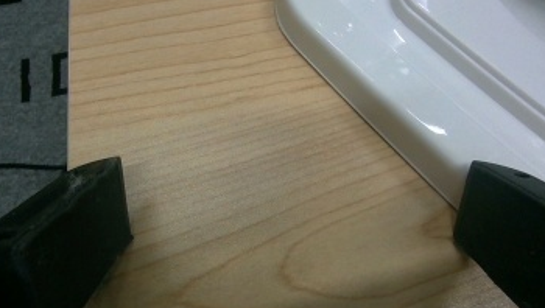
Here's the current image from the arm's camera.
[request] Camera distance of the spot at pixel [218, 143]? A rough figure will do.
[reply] About 11 cm
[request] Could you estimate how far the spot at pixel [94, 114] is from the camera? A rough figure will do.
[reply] About 11 cm
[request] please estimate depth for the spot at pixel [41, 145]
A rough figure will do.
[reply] About 74 cm
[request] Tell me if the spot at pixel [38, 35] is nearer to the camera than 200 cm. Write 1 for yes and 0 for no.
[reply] 1
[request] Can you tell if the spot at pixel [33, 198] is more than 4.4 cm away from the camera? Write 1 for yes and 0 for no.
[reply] 1
